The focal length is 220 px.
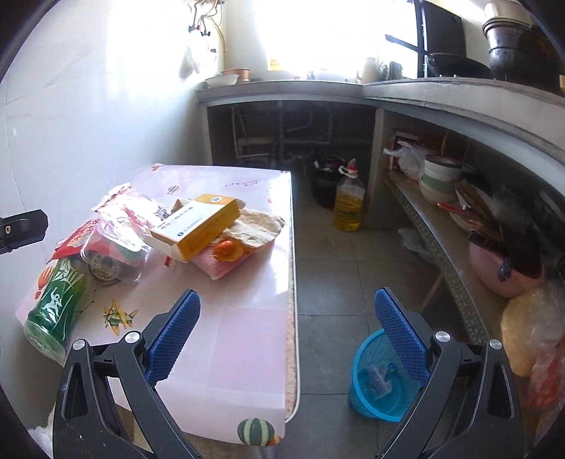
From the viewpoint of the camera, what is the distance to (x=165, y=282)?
0.25 metres

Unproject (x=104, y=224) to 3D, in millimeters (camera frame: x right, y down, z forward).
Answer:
(-246, -11, 208)

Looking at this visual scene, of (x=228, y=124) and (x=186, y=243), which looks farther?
(x=228, y=124)

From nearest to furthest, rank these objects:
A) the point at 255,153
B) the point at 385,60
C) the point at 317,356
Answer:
1. the point at 317,356
2. the point at 385,60
3. the point at 255,153

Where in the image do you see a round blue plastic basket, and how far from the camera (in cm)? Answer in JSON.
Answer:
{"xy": [380, 381], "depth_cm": 46.9}

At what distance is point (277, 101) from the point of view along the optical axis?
1.08 meters

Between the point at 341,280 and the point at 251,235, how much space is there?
0.66m

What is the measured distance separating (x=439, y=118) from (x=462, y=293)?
0.42 meters

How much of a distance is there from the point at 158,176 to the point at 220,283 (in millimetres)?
541

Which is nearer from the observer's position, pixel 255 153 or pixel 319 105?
pixel 319 105

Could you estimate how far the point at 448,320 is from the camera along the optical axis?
620 millimetres

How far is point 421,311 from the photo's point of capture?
580 mm

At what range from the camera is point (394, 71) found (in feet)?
3.26

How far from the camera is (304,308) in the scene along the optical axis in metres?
0.75

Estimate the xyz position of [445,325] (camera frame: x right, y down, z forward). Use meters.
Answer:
(0.584, 0.347, 0.609)

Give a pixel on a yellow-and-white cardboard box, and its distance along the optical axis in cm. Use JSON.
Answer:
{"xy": [198, 222], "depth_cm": 24.9}

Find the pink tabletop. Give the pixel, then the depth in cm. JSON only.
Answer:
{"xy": [244, 335], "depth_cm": 19.8}

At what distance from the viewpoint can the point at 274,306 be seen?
0.23 m

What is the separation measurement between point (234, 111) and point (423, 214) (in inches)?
56.03

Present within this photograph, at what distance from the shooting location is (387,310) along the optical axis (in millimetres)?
92

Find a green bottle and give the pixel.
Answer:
[55,304]
